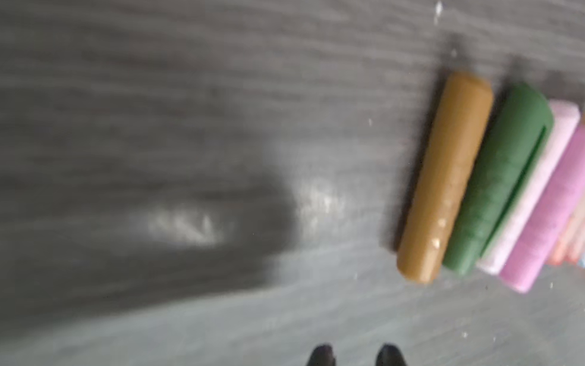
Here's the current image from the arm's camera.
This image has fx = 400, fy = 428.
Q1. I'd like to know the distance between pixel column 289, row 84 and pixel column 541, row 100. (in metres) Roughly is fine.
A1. 0.07 m.

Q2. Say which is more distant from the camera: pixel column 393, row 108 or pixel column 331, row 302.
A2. Pixel column 331, row 302.

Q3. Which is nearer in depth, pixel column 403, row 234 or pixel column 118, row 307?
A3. Pixel column 118, row 307.

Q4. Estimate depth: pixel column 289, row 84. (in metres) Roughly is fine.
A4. 0.08 m.

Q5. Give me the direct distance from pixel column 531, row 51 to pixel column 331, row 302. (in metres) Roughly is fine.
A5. 0.09 m.

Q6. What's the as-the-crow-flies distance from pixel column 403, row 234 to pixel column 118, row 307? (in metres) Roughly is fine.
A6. 0.08 m.

